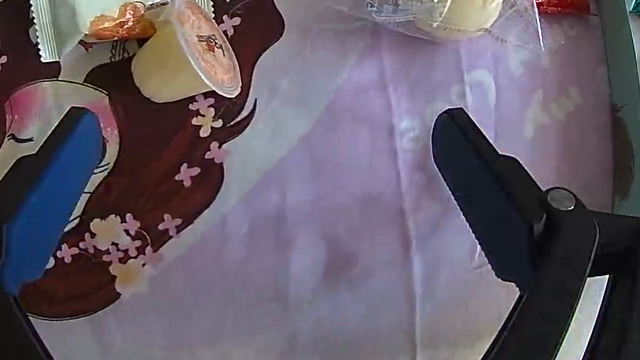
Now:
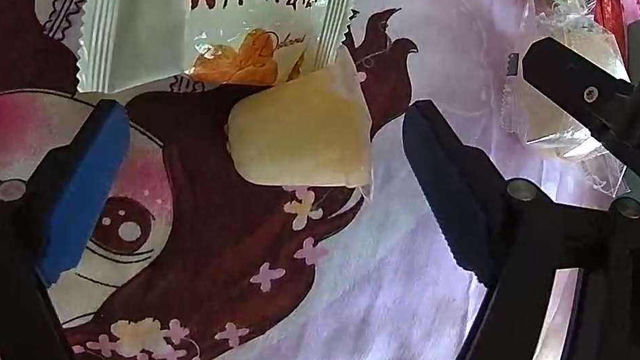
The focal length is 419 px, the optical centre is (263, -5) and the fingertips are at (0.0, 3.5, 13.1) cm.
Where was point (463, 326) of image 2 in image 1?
[408, 230]
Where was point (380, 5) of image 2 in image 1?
out of view
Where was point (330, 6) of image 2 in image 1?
out of view
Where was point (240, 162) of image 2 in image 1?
[143, 88]
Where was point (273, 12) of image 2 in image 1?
out of view
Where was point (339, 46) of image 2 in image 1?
[190, 2]
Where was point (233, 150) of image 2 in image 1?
[140, 85]
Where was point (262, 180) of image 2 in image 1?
[162, 101]
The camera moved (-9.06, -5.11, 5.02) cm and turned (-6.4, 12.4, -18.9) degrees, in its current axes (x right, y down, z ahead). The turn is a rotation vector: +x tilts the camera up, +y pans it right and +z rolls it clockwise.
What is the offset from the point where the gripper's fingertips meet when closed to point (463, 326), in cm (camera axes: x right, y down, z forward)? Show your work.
In image 1: (408, 230)
Lens distortion: too large to triangulate
Depth by eye ~ 12.1 cm
Right of the camera ~ 8.5 cm
Down from the camera ~ 14.1 cm
From the fingertips = (right, down, depth) - fingertips = (8.5, 14.1, 12.1) - (0.0, 3.5, 13.1) = (8.5, 10.6, -1.0) cm
Between the fingers? no
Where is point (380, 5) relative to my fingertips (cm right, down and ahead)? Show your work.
In image 1: out of view, so can't triangulate
Depth by eye ~ 15.6 cm
Right of the camera = (x - centre x) * depth / focal length = (380 - 263) * 15.6 / 419 = 4.4 cm
Down from the camera = (y - centre y) * depth / focal length = (5 - (-5)) * 15.6 / 419 = 0.4 cm
From the fingertips = (right, down, depth) - fingertips = (4.4, 0.4, 15.6) - (0.0, 3.5, 13.1) = (4.4, -3.1, 2.5) cm
Between the fingers? no
